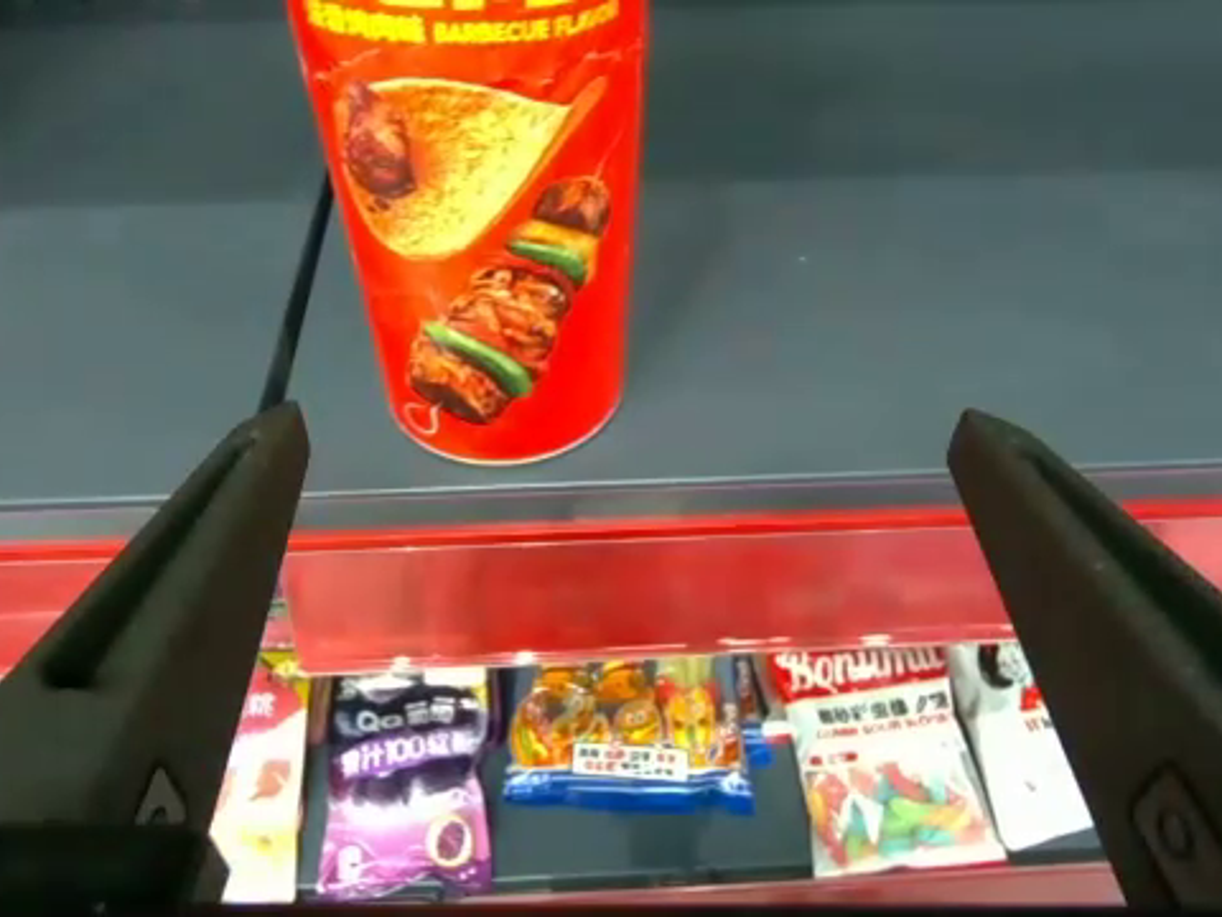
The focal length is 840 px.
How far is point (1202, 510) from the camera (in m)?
0.209
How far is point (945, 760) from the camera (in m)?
0.545
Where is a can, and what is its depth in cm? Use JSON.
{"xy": [474, 90], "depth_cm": 14.4}
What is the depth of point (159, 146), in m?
0.311
